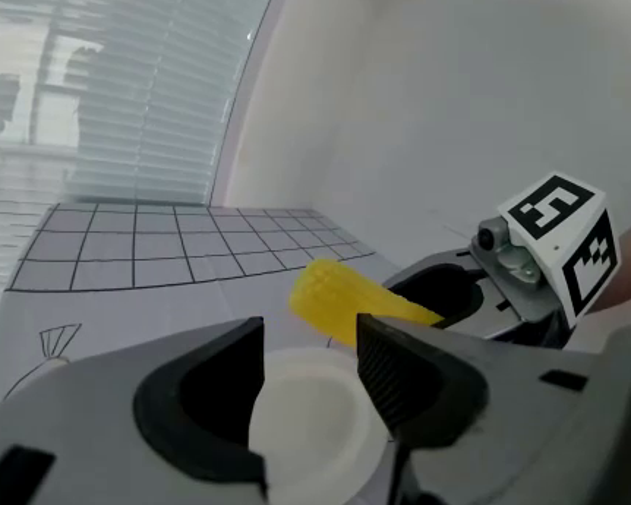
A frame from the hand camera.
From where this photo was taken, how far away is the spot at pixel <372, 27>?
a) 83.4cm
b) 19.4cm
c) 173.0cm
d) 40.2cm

d) 40.2cm

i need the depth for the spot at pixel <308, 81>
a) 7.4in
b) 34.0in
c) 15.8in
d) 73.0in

c) 15.8in

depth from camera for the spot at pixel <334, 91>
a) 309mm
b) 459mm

b) 459mm

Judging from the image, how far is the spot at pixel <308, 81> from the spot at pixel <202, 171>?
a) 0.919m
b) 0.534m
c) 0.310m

c) 0.310m

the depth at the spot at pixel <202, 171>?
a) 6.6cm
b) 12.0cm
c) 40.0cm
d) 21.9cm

c) 40.0cm

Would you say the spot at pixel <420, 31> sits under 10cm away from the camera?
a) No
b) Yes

a) No

